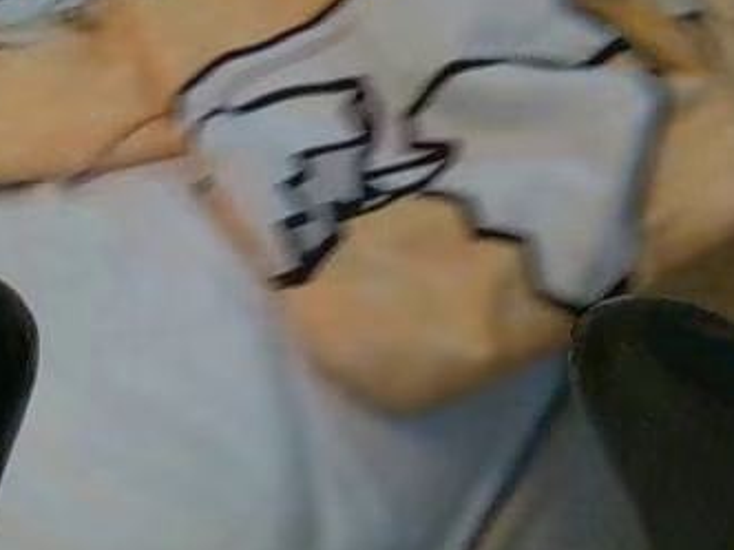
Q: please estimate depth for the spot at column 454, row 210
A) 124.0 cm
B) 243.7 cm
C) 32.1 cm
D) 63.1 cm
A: C
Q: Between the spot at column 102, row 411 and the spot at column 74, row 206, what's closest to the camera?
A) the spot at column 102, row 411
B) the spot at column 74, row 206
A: A
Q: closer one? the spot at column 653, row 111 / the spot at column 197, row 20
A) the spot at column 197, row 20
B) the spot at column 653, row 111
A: B
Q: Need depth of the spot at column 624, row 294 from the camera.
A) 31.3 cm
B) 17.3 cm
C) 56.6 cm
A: A
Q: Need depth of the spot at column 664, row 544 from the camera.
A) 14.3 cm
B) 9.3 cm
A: B
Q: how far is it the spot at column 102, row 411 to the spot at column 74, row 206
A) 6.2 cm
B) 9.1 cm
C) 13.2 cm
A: C
